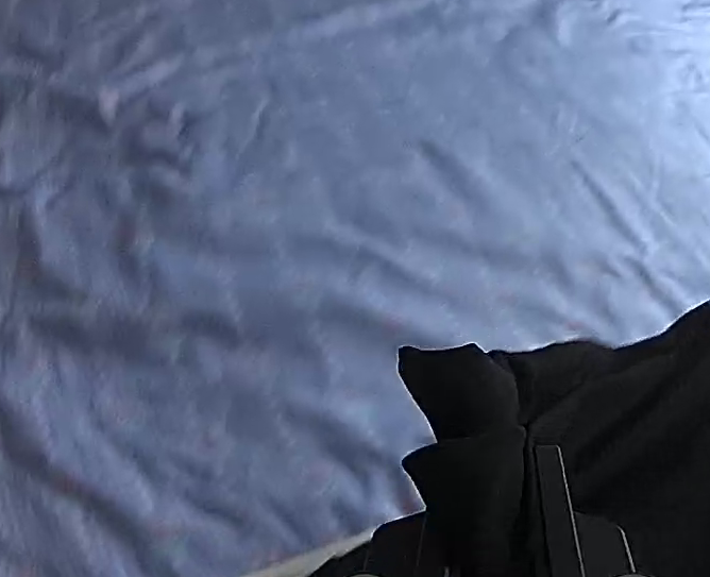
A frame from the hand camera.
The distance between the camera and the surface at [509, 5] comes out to 80 cm.
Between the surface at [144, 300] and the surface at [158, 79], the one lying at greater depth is the surface at [158, 79].
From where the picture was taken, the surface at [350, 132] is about 59 cm away.
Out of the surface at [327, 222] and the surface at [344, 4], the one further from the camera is the surface at [344, 4].
